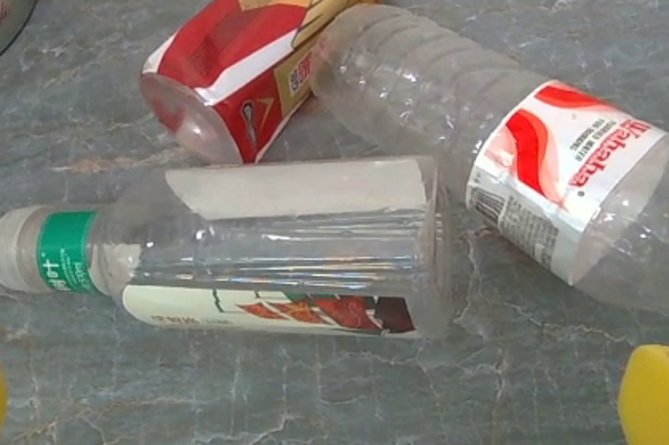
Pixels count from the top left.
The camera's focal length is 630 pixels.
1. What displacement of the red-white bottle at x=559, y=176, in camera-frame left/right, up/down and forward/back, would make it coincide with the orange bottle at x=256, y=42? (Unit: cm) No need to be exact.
left: 12 / up: 6 / forward: 8
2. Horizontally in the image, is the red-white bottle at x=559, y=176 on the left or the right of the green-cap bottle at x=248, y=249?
right
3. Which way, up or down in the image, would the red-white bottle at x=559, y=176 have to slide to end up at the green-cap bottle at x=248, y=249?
down
